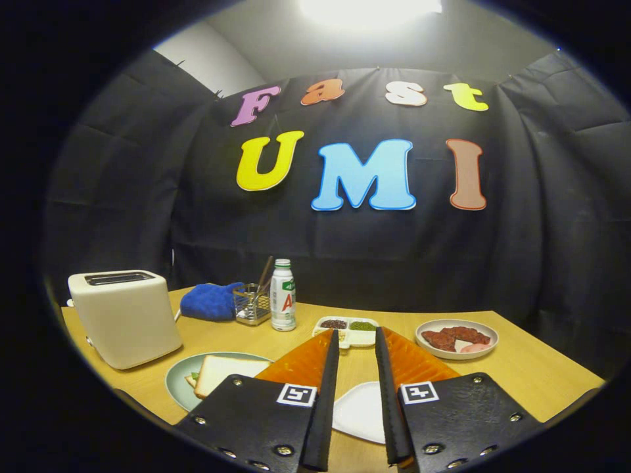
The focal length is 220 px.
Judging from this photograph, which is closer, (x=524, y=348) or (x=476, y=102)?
(x=524, y=348)

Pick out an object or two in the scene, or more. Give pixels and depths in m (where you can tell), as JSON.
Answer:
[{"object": "white tray", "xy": [359, 410]}, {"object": "white bottle", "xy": [283, 295], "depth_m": 0.501}, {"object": "blue cloth", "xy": [211, 301], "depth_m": 0.532}, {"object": "wooden table", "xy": [543, 374]}, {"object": "pale green plate", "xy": [178, 387]}, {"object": "wire utensil basket", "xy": [252, 303]}]

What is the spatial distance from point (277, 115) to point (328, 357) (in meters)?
1.114

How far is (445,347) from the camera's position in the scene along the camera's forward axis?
0.330m

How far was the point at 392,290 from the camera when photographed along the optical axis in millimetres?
646

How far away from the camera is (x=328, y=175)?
2.444 ft

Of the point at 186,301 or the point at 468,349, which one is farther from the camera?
the point at 186,301

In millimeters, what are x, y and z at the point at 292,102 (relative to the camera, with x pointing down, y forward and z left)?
(-773, 885, 160)

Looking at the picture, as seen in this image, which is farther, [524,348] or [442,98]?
[442,98]

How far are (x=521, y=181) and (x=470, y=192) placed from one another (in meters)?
0.252

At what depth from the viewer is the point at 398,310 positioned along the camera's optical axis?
2.088 feet

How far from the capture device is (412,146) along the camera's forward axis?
2.122ft

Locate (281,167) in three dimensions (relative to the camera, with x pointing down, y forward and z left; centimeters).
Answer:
(-31.7, 82.3, 14.6)

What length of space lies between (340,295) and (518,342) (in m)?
0.583

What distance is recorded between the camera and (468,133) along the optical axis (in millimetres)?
576

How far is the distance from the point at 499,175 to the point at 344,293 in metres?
0.748

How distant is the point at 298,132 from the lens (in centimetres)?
82.6

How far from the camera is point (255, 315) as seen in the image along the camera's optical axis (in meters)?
0.528
